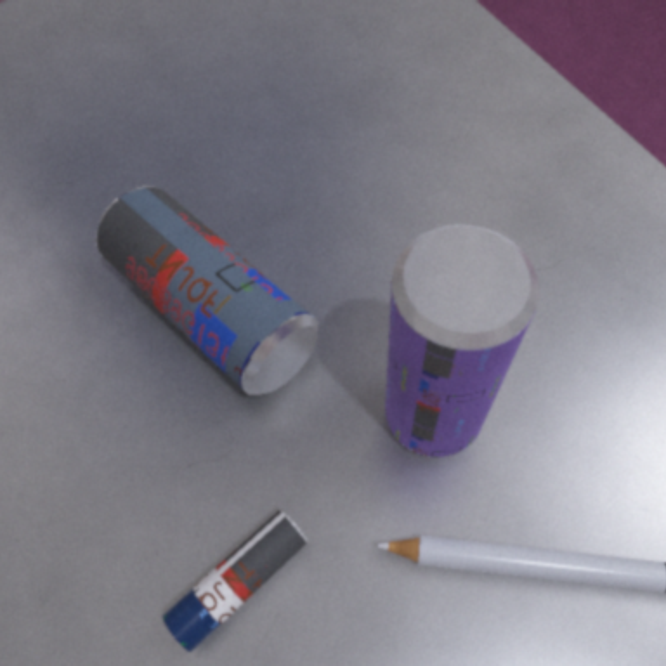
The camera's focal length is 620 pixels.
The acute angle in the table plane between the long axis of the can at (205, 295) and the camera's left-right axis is 45 deg.
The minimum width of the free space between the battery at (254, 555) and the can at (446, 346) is 7 cm.
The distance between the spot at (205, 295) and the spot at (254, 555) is 13 cm.
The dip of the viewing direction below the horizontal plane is 62 deg.
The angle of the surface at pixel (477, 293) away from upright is 90 deg.
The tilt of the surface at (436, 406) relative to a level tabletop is 90 deg.
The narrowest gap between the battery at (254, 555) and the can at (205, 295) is 6 cm.
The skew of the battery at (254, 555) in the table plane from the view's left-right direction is 42 deg.
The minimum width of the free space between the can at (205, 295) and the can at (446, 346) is 5 cm.
